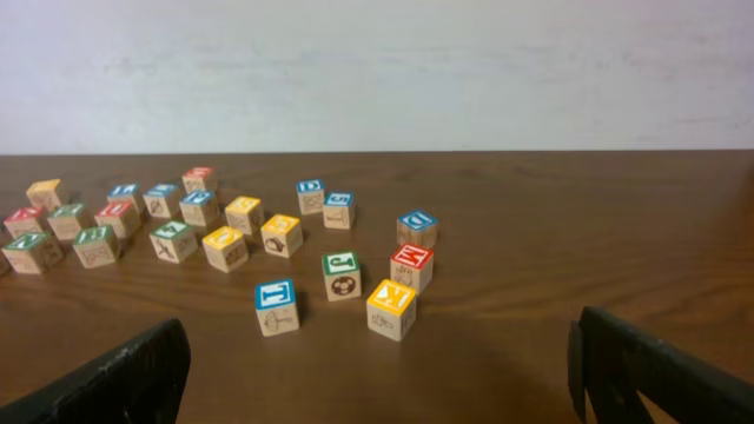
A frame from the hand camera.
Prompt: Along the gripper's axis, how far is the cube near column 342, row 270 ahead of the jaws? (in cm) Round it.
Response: 21 cm ahead.

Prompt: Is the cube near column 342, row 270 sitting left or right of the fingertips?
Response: Left, judging by the image.

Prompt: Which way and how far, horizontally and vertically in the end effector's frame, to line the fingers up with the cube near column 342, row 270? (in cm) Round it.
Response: It's 3 cm left and 11 cm down.

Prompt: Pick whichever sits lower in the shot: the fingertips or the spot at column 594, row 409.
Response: The spot at column 594, row 409 is lower in the shot.

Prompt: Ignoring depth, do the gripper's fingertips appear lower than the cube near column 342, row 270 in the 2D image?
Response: Yes.

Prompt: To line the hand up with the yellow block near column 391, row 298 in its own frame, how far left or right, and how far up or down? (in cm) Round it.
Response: Shift 1 cm right and 12 cm down.

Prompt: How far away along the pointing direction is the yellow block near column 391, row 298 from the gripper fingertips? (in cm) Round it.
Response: About 17 cm, forward only.

